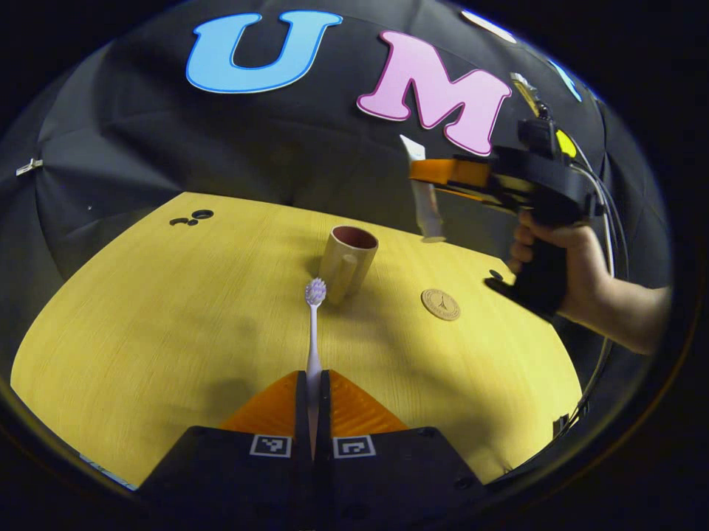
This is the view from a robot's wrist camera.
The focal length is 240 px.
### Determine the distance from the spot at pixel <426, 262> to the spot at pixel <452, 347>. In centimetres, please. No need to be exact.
Around 27 centimetres.

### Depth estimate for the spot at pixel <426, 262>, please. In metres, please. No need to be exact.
The depth is 0.56 metres.

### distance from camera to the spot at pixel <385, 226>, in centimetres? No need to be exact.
It's roughly 65 centimetres from the lens.

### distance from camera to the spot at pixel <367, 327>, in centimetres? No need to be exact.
That's 33 centimetres.

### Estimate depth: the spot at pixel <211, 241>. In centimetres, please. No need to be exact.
The camera is 38 centimetres from the spot at pixel <211, 241>.

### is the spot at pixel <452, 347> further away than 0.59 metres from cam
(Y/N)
N

